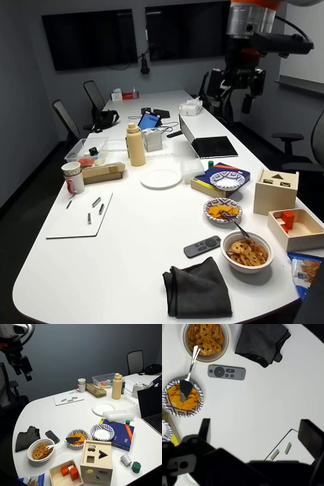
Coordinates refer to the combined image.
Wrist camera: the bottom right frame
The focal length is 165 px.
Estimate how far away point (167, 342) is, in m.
0.55
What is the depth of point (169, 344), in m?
0.55
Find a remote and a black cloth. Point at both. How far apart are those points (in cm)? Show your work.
Remote: at (226, 372), depth ≈ 60.2 cm
Black cloth: at (261, 343), depth ≈ 55.5 cm
Difference in the image plane ≈ 14.6 cm
Depth difference = 60.2 - 55.5 = 4.7 cm
Distance = √(difference in the image plane² + depth difference²) = √(14.6² + 4.7²) = 15.3 cm
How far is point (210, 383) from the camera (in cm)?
62.0
